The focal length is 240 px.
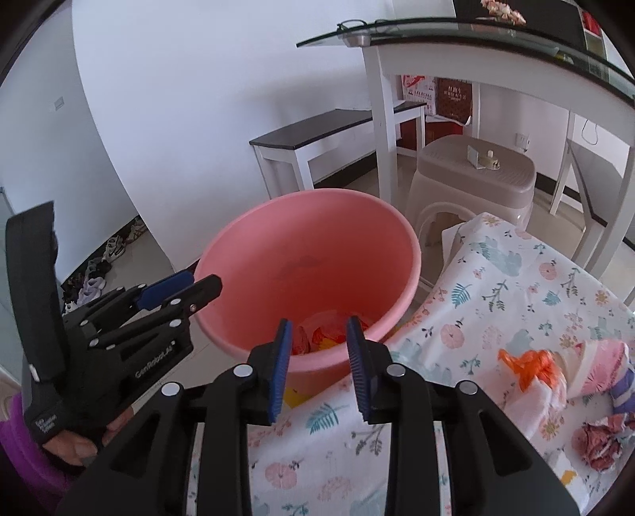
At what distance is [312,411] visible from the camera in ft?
0.492

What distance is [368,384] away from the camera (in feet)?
0.240

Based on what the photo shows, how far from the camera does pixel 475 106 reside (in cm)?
97.7

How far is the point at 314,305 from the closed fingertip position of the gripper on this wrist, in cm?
26.3

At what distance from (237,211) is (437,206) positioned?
0.810m

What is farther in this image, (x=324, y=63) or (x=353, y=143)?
(x=353, y=143)

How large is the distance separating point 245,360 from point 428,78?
5.545 ft

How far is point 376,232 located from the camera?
0.873ft

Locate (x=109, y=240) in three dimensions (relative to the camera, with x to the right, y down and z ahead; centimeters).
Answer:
(-171.8, -17.2, 146.4)

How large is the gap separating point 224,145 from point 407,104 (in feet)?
3.011

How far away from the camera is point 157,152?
0.660 m

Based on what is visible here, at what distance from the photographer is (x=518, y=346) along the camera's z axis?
14.7 cm

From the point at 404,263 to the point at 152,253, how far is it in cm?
158.0

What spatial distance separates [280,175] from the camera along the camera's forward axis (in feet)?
3.464

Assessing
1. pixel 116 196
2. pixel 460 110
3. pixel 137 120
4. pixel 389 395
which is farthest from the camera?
pixel 116 196

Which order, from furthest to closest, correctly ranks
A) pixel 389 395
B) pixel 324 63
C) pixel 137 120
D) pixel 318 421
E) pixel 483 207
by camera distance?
pixel 324 63 > pixel 137 120 > pixel 483 207 > pixel 318 421 > pixel 389 395

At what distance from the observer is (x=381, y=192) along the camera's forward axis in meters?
0.644

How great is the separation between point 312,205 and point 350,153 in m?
1.178

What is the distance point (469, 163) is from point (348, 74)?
1026mm

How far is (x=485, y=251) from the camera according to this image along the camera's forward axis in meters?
0.219

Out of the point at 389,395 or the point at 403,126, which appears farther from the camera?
the point at 403,126

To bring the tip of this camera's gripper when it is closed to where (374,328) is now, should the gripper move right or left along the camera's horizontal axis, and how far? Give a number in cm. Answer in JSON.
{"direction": "right", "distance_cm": 3.6}

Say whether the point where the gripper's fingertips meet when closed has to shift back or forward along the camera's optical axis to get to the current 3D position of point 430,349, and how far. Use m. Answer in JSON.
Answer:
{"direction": "forward", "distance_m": 0.039}

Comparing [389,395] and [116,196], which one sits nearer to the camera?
[389,395]

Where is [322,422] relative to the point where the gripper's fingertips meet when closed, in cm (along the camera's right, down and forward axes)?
(0.2, 7.5, 1.4)

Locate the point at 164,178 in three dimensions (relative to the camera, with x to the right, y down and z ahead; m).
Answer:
(-0.557, -0.303, 0.722)

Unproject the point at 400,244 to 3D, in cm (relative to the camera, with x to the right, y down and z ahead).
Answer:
(7.9, -1.6, 22.6)
